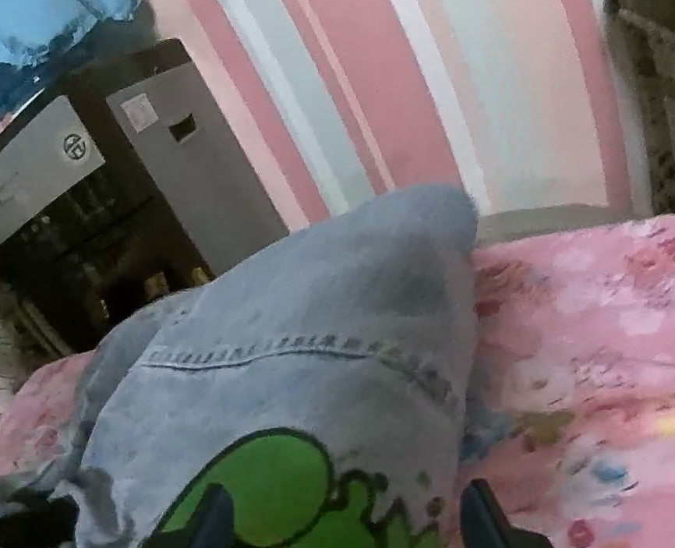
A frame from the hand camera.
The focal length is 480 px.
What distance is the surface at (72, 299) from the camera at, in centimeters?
Around 66.6 cm
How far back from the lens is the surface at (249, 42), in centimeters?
Around 70.4 cm
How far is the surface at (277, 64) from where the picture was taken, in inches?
Around 28.3 in
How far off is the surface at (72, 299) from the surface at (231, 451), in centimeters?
Around 64.4 cm
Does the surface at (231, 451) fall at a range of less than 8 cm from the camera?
No
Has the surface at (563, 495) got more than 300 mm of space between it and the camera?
No
